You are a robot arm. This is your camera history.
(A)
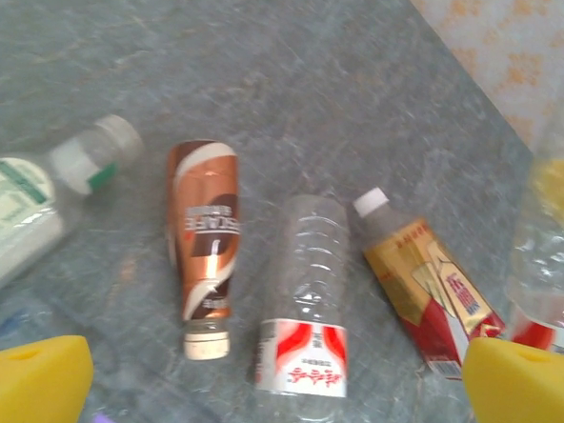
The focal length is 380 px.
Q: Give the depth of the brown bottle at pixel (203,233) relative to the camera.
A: 271 millimeters
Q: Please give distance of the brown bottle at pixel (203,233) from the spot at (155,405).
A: 129 millimeters
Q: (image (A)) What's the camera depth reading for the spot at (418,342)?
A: 345 millimeters
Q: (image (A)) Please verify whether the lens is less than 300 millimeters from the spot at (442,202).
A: no
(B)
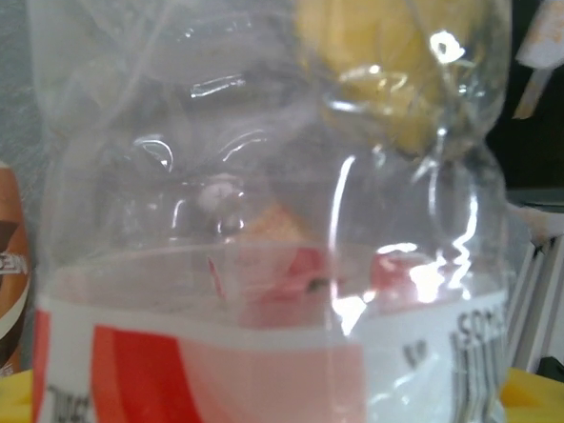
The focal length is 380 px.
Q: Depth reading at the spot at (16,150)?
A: 282 millimeters
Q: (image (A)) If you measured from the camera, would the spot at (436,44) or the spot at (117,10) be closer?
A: the spot at (117,10)
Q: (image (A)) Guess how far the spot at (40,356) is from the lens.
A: 76 millimeters
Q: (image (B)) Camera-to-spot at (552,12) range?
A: 419 millimeters
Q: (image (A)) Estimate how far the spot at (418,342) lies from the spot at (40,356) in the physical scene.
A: 334 millimeters
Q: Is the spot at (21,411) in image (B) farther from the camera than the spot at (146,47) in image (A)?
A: no
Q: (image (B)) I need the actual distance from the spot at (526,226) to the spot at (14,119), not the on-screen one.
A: 594 millimeters
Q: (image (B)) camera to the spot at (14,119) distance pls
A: 292 millimeters
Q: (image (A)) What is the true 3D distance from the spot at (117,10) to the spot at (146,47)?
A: 52 millimeters
